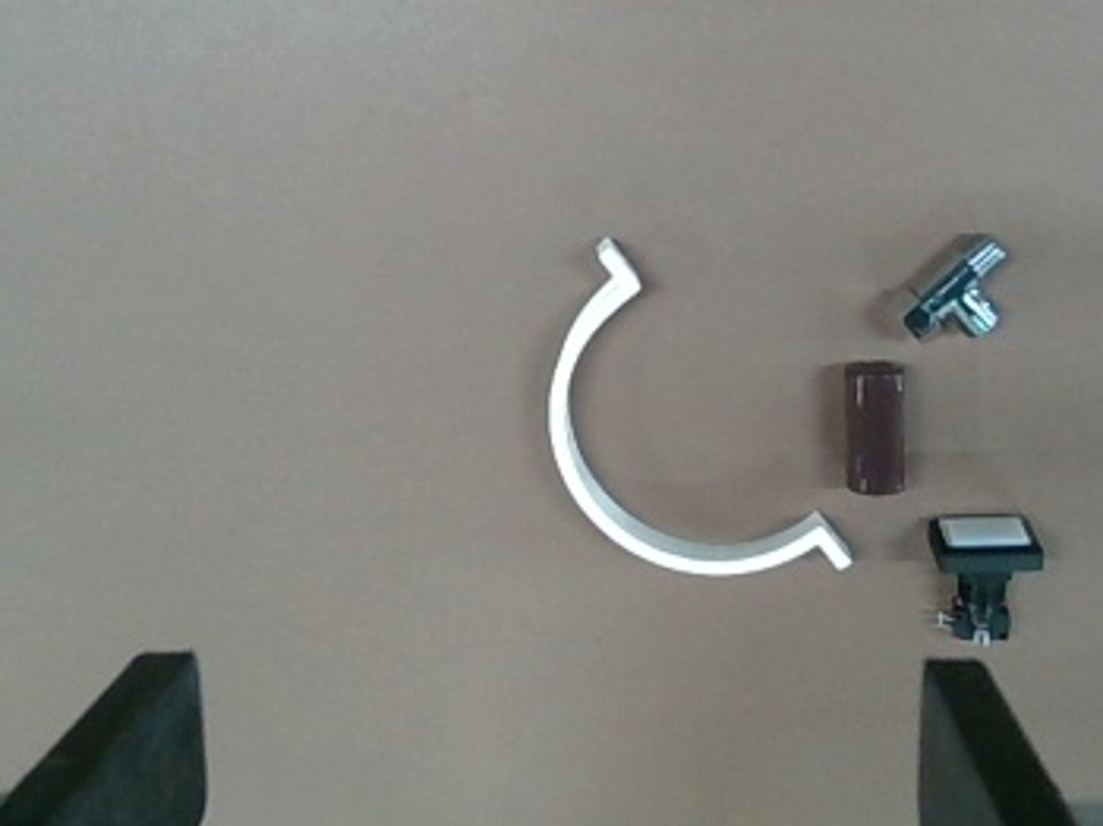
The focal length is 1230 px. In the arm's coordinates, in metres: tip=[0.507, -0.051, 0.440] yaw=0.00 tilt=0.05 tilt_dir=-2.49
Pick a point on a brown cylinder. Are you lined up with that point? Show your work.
Brown cylinder: pixel (874, 386)
Spot straight below the gripper: (655, 282)
Gap right in the picture ≈ 0.105 m
Gap up in the picture ≈ -0.047 m
Picture right, in the arm's axes = (cos(yaw), sin(yaw)) = (cos(0.00), sin(0.00)) = (1.000, 0.000)
Picture up, in the arm's axes = (-sin(yaw), cos(yaw)) = (0.000, 1.000)
Move = gap right · picture right + gap up · picture up = 0.105 · (1.000, 0.000) + (-0.047) · (0.000, 1.000) = (0.105, -0.047) m
Target = tip + move = (0.507, -0.051) + (0.105, -0.047) = (0.612, -0.098) m
Distance to move = √(0.105² + (-0.047)²) = 0.115 m
Lined up (within 0.02 m)? 0.115 ≥ 0.02, so no
